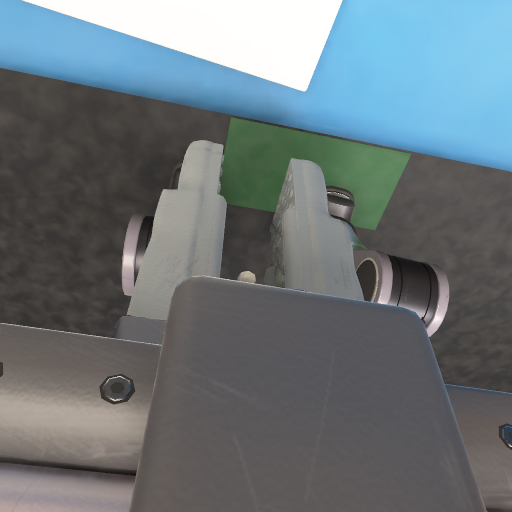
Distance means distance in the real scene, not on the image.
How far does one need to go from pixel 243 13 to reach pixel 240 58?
0.01 meters

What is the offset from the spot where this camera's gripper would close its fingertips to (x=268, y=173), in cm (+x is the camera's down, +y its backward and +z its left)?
(-14.9, -83.9, -2.8)

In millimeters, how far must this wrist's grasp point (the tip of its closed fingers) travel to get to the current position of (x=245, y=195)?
882

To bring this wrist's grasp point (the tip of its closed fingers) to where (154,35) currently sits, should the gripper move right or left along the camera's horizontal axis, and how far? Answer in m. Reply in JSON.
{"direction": "left", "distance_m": 0.027}

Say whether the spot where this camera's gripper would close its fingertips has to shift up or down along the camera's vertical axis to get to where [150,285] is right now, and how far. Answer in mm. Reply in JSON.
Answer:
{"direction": "down", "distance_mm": 28}

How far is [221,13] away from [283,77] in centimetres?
2.5

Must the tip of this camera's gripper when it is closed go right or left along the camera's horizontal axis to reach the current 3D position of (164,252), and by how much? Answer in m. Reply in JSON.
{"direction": "left", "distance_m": 0.017}

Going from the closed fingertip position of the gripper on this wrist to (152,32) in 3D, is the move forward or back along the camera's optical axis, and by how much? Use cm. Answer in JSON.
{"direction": "back", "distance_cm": 1.9}

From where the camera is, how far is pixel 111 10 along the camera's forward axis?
133 millimetres

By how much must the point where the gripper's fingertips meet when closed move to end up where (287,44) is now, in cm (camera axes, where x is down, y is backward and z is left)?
(-3.9, 1.7, -1.1)

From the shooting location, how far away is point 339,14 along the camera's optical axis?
136mm

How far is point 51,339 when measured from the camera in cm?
7.1

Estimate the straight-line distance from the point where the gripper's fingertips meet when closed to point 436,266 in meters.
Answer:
0.57

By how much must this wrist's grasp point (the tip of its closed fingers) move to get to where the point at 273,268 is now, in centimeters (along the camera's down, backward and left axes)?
(2.6, 1.4, -0.8)

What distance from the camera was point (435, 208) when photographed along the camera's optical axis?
1.06 metres

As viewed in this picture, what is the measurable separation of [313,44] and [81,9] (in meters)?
0.07

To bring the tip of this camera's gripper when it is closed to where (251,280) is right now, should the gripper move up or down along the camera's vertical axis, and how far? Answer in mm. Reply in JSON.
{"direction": "down", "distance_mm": 25}

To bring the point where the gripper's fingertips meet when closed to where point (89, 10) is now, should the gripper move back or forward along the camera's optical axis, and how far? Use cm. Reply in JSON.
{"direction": "back", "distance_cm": 2.3}

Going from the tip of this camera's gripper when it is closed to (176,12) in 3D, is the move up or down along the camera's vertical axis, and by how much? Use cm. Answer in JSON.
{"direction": "up", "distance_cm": 4.6}

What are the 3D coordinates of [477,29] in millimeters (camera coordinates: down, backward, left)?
(-65, -138, -64)
